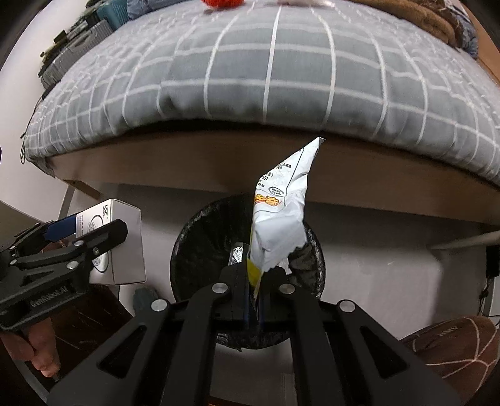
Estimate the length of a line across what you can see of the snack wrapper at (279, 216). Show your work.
Actual span: about 2.1 cm
Endpoints: (253, 212), (302, 220)
Apparent span = sqrt((302 - 253)^2 + (220 - 212)^2) = 50 px
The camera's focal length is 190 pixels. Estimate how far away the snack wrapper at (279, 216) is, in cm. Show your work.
Depth = focal length * actual span / apparent span = 190 * 2.1 / 50 = 8.0 cm
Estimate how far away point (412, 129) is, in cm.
11.9
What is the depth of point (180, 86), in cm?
13.4
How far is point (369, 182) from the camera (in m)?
0.24
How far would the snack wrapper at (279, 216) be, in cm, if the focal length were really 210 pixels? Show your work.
Depth = focal length * actual span / apparent span = 210 * 2.1 / 50 = 8.8 cm
